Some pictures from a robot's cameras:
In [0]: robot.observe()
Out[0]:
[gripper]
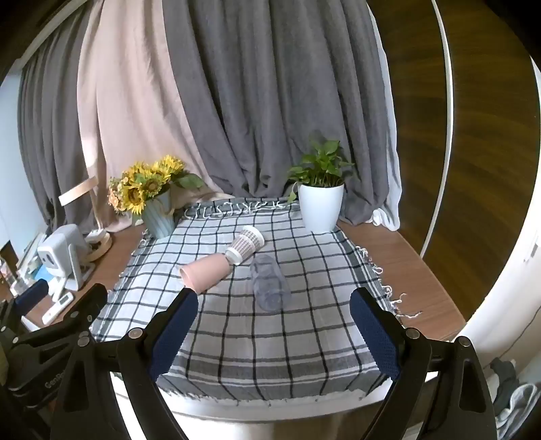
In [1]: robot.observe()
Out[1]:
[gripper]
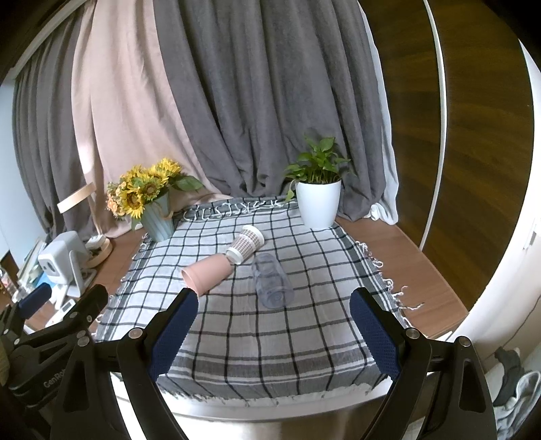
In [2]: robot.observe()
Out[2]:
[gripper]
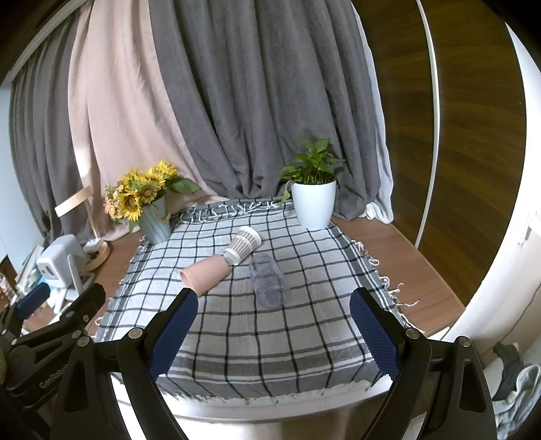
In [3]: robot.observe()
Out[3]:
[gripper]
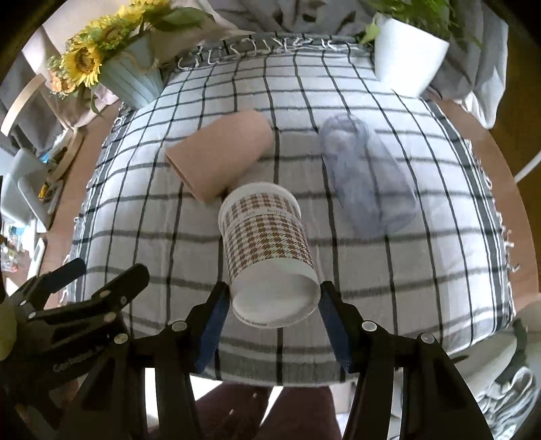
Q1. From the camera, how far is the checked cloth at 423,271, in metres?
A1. About 0.178 m

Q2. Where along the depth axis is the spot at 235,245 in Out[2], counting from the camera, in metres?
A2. About 0.524 m

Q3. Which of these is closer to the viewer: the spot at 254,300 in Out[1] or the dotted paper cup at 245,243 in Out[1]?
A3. The spot at 254,300 in Out[1]

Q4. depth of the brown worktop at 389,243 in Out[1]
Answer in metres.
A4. About 0.547 m

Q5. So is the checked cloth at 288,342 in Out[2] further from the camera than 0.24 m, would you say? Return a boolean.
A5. True

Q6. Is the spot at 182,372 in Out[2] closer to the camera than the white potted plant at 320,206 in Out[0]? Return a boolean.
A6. True

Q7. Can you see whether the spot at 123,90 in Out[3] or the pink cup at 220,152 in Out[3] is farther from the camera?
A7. The spot at 123,90 in Out[3]

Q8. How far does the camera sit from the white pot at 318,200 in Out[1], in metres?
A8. About 0.575 m

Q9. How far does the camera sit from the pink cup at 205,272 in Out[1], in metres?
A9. About 0.436 m

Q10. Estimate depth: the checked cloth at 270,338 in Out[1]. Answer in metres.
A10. About 0.346 m

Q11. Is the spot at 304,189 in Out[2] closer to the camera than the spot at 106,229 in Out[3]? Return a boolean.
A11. False

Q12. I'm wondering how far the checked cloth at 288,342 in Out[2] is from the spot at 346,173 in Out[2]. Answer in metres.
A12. About 0.537 m

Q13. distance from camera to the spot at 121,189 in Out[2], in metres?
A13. About 0.501 m

